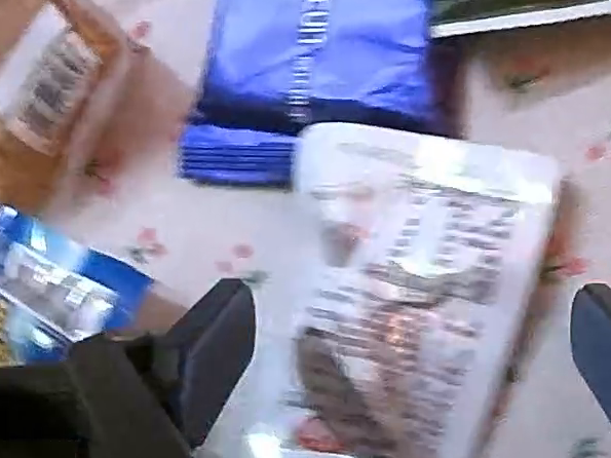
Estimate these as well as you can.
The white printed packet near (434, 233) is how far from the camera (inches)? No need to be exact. 7 in.
